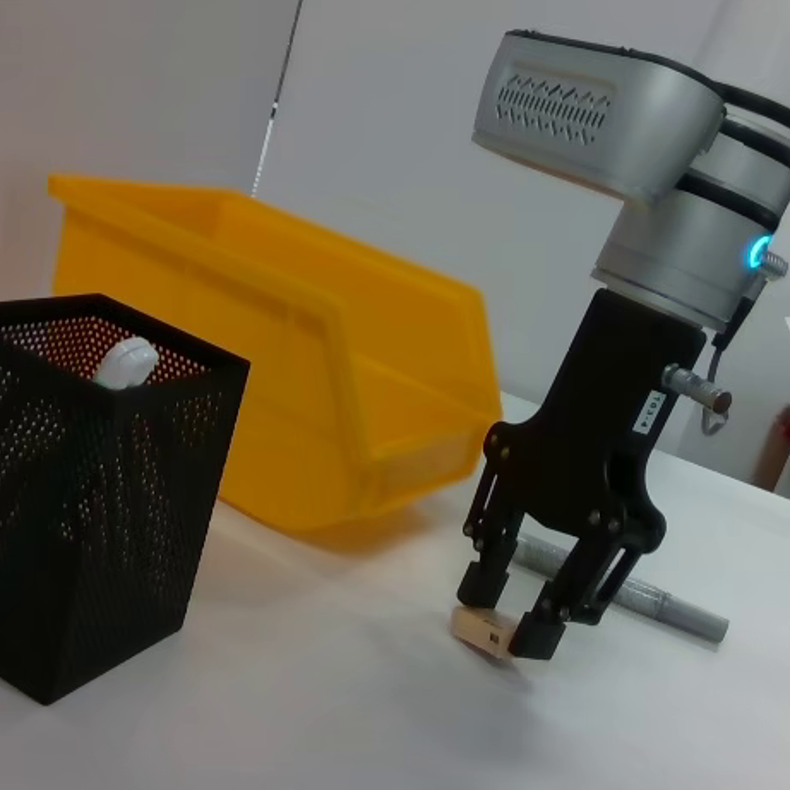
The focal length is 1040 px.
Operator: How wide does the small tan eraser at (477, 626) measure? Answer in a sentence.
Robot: That'd be about 0.017 m.
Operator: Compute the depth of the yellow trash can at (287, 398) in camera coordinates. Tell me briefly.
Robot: 0.474 m or so.
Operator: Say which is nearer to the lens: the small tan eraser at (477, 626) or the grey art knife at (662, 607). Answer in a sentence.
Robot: It's the small tan eraser.
